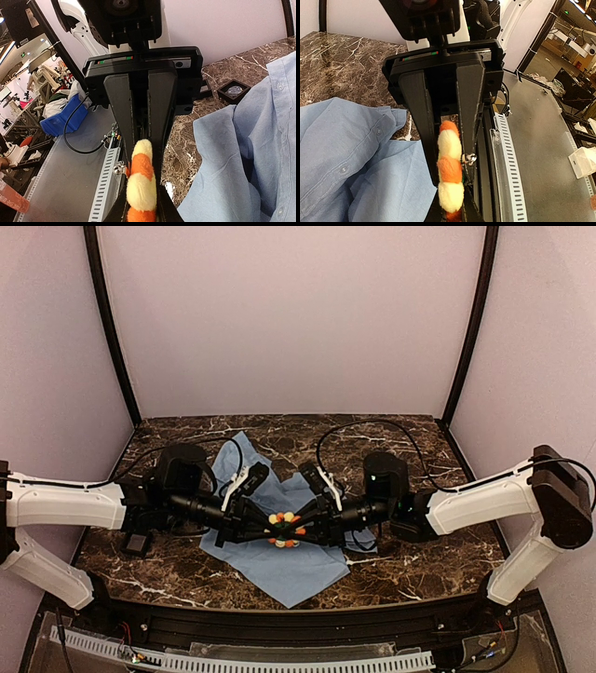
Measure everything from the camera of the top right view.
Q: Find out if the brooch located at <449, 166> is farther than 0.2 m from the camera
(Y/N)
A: N
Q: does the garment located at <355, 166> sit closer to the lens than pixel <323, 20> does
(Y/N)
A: Y
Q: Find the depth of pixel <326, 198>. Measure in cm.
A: 13.2 cm
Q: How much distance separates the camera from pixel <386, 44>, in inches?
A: 22.0 in
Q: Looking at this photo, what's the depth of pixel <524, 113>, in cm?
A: 51.2 cm
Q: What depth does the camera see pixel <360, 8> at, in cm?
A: 53.2 cm
